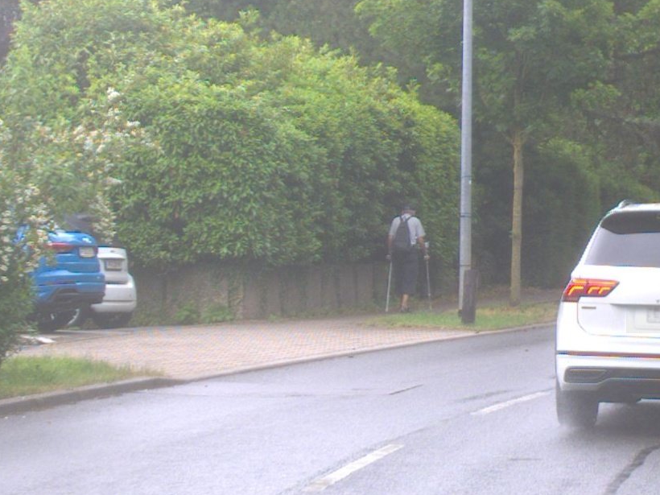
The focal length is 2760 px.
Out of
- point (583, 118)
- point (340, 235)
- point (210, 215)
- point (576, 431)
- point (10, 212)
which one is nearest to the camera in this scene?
point (576, 431)

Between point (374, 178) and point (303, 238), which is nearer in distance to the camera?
point (303, 238)

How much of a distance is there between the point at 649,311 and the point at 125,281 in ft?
50.6

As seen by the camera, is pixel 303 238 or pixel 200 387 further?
pixel 303 238

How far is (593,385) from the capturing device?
18.5 m

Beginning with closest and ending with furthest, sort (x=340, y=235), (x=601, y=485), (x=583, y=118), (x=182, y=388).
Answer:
(x=601, y=485) → (x=182, y=388) → (x=340, y=235) → (x=583, y=118)

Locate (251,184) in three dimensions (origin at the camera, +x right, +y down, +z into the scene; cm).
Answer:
(-106, -84, 3724)

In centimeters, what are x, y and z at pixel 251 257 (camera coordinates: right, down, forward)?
(-106, 13, 3751)

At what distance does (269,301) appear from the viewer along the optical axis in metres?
37.8

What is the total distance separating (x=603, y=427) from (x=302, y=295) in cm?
2107

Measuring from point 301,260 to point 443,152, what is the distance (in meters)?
6.73

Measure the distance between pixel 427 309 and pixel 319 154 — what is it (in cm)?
279

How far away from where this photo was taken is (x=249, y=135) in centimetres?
3718

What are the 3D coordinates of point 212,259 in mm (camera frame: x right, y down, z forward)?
(-1611, 161, 37745)

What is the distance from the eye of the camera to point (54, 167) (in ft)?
77.1

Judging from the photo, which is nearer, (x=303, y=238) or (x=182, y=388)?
(x=182, y=388)

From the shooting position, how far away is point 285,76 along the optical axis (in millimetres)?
40331

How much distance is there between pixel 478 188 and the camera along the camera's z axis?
47310mm

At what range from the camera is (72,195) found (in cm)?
2289

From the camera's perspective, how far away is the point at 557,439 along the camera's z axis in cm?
1836

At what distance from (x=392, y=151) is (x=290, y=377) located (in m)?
16.6

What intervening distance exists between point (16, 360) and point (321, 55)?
2115 cm

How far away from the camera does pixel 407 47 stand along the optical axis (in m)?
47.6
